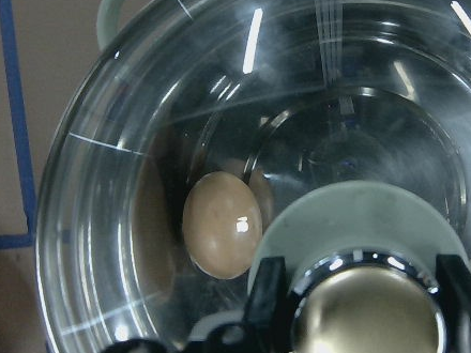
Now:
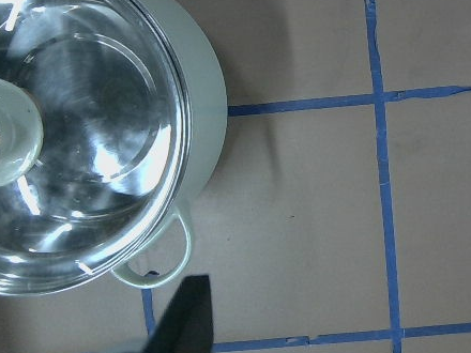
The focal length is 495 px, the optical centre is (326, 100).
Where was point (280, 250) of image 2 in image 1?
out of view
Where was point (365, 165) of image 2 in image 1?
out of view
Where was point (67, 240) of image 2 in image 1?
out of view
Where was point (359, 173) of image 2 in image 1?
out of view
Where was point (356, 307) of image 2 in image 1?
out of view
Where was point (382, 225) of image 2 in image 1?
out of view
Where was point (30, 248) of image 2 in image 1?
out of view
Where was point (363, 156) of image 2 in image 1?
out of view
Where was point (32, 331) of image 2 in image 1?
out of view
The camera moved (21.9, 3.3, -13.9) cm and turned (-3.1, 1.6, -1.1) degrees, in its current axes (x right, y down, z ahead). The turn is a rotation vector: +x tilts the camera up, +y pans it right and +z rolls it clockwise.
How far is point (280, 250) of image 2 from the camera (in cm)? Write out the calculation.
In image 1: out of view, so can't triangulate
Estimated depth ≈ 48.6 cm
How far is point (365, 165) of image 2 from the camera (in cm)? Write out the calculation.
In image 1: out of view, so can't triangulate
Estimated depth ≈ 47.8 cm
